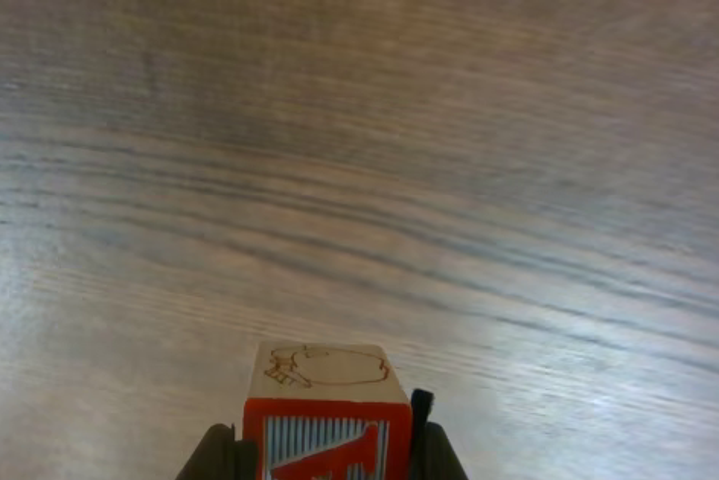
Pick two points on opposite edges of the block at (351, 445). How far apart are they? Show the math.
Actual span ≈ 2.6 cm
Edges: (256, 442), (409, 447)
Apparent span = √((409 − 256)² + (447 − 442)²) = 153 px
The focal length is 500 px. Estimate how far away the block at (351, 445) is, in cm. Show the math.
Depth = focal length × actual span / apparent span = 500 × 2.6 / 153 = 8.5 cm
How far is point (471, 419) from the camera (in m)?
0.18
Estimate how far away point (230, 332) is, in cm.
17.6
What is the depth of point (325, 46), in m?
0.13
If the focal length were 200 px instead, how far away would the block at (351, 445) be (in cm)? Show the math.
Depth = focal length × actual span / apparent span = 200 × 2.6 / 153 = 3.4 cm
